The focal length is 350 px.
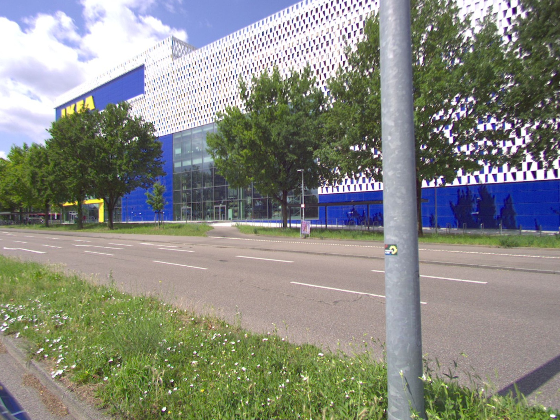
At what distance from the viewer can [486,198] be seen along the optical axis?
108 ft

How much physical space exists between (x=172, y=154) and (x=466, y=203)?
151 feet

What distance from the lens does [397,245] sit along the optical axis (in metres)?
18.8

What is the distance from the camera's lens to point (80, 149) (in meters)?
38.7

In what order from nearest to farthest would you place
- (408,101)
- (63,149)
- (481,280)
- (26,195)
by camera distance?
1. (408,101)
2. (481,280)
3. (63,149)
4. (26,195)

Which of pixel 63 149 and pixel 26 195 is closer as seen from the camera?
pixel 63 149

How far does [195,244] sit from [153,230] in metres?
14.5

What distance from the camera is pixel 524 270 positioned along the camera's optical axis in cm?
1116

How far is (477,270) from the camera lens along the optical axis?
11.1m

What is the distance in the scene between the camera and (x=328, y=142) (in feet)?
87.9

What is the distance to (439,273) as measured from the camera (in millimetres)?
10337

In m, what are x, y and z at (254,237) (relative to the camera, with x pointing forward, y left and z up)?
(27.23, 2.00, -2.05)

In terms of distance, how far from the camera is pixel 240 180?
33.1m

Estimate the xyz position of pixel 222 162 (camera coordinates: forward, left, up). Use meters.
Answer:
(30.12, 5.04, 4.03)

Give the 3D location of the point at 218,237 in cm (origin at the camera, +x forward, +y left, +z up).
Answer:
(2728, 482, -209)

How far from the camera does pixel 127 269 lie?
1005 centimetres

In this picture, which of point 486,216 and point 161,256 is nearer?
point 161,256

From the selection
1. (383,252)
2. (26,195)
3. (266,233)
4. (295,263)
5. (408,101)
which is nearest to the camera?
(408,101)

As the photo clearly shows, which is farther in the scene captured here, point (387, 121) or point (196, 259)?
point (196, 259)

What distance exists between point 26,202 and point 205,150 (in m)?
37.2

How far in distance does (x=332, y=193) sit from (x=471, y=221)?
14871 mm

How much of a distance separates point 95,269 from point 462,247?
1615cm

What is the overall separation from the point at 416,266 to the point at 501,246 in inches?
284
